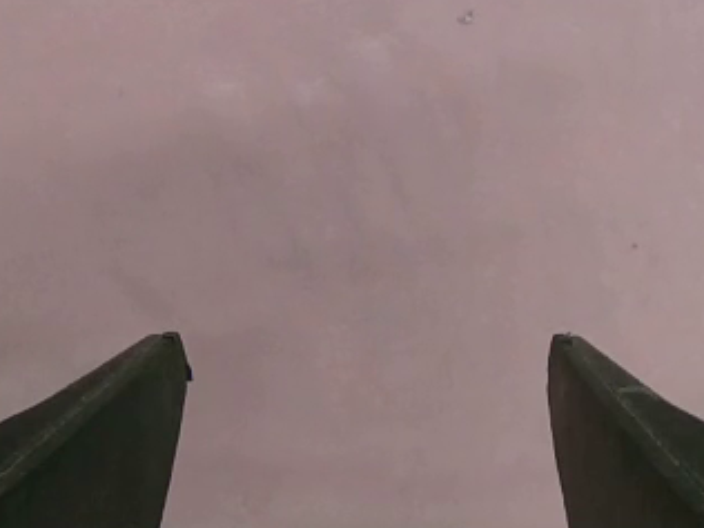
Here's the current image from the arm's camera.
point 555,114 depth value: 25.7 cm
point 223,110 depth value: 23.3 cm
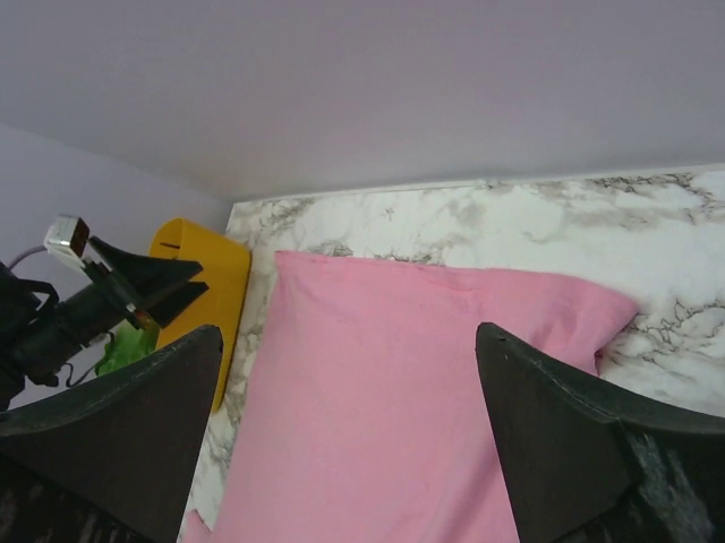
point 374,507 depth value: 38.4 cm
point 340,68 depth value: 26.8 cm
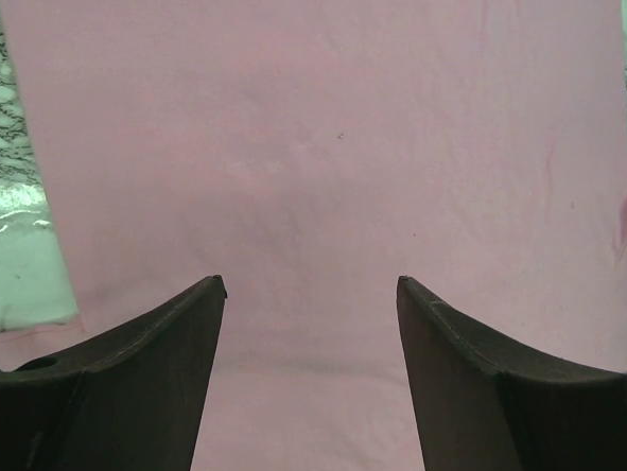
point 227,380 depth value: 26.1 cm
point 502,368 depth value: 7.0 cm
